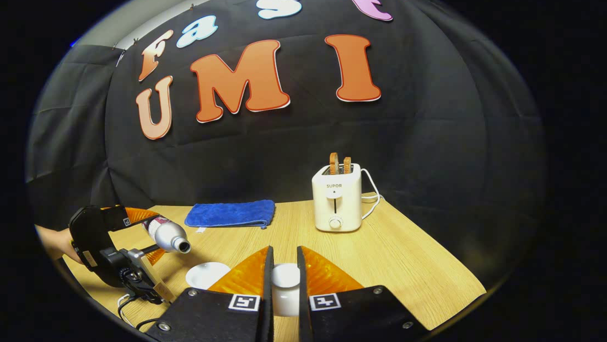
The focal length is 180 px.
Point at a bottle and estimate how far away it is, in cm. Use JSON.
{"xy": [167, 232], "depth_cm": 21.3}
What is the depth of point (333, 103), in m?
0.508
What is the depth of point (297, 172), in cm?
61.5
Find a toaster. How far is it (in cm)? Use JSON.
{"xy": [336, 187], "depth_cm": 37.4}
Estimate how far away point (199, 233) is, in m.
0.481
